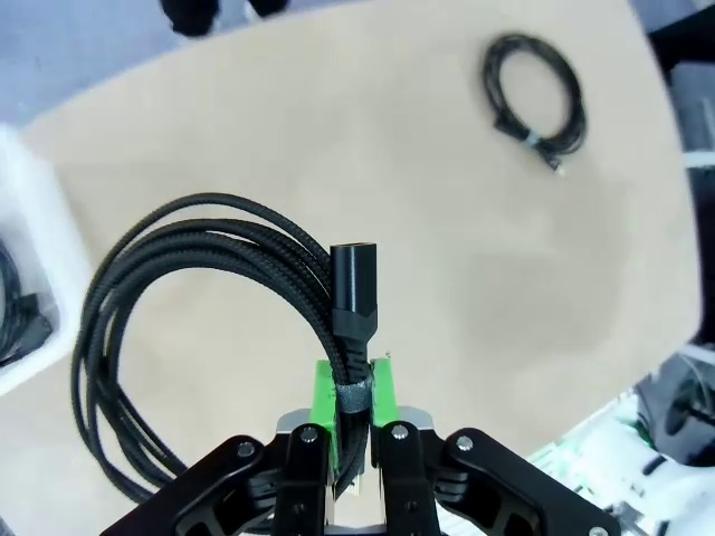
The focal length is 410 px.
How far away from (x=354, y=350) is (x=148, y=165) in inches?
12.68

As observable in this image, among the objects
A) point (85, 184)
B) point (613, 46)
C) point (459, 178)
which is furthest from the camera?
point (613, 46)

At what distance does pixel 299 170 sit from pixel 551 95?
0.33 m

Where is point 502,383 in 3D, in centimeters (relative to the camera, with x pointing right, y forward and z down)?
(17.7, 45.7, 13.1)

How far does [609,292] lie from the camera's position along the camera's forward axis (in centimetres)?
48.1

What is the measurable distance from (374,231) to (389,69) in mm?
173

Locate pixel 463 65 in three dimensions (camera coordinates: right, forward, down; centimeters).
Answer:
(12.0, 40.0, -23.5)

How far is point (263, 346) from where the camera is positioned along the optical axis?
1.284 feet

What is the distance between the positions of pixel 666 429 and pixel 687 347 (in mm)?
894

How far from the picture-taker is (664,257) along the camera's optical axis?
19.85 inches

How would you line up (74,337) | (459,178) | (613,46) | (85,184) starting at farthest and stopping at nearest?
(613,46) > (459,178) > (85,184) > (74,337)

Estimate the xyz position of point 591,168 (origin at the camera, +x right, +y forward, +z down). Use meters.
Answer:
(0.307, 0.452, -0.140)

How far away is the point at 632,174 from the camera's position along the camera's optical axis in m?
0.47

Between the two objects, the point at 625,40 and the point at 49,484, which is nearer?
the point at 49,484

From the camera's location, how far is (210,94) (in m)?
0.35

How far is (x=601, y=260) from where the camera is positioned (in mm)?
471

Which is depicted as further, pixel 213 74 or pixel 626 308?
pixel 626 308

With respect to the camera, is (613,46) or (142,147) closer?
(142,147)

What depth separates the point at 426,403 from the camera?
43.7 centimetres

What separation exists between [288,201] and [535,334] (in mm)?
328

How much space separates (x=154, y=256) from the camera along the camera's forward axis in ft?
0.43

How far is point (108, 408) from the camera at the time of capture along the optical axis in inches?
5.68

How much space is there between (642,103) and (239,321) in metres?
0.64
